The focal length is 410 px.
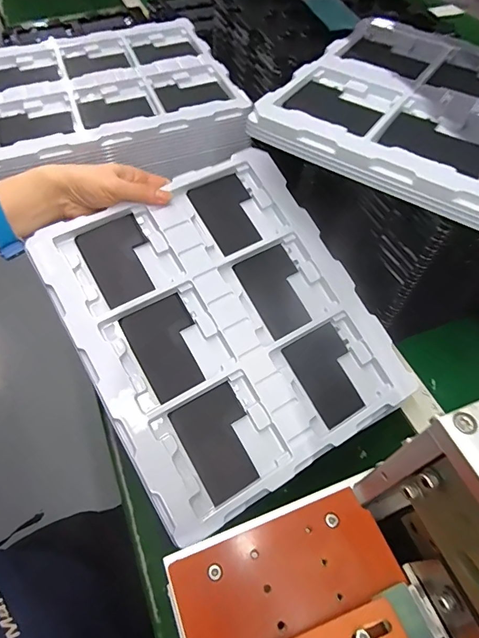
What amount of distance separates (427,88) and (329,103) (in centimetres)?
9.6

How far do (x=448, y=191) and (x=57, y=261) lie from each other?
13.58 inches

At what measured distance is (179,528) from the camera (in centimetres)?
33.0

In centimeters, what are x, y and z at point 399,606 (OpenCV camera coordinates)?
(9.5, 17.1, 25.0)

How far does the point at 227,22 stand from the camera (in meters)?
0.555

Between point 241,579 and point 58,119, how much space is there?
53.3 centimetres

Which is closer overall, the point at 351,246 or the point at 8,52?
the point at 351,246

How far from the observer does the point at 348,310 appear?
43.4 centimetres

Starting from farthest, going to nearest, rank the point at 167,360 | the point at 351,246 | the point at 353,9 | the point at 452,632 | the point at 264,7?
1. the point at 353,9
2. the point at 264,7
3. the point at 351,246
4. the point at 167,360
5. the point at 452,632

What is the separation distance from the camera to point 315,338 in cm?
41.9

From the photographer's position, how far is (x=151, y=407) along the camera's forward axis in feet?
1.178

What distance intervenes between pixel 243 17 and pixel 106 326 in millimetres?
467

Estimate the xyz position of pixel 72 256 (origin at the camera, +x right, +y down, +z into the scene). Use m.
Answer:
(-0.163, -0.062, 0.390)

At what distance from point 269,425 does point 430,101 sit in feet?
1.155

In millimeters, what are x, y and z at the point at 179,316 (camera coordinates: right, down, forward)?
(-58, -3, 394)

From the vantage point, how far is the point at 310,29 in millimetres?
533

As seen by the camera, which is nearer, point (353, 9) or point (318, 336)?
point (318, 336)

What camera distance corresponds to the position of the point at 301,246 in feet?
1.466

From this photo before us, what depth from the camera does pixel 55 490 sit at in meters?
0.805

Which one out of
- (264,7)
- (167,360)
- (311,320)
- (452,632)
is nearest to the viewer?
(452,632)

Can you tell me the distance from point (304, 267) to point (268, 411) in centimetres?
16.1

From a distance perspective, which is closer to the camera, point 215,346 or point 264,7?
point 215,346

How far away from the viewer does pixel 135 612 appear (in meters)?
0.424
